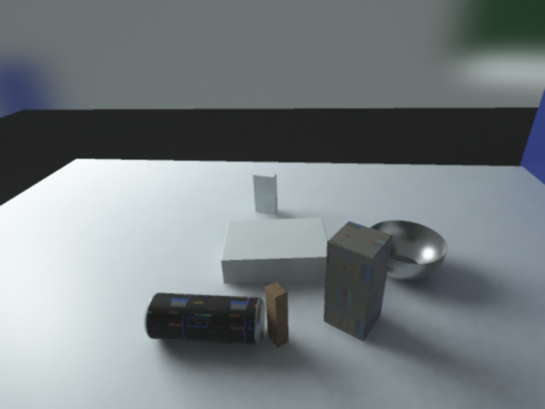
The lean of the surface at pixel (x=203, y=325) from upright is 28 degrees.
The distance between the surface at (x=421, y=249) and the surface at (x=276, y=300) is 11 inches.
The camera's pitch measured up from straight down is 61 degrees.
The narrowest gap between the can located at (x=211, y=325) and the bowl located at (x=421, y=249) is 7 inches.
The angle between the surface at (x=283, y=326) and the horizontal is 90 degrees.
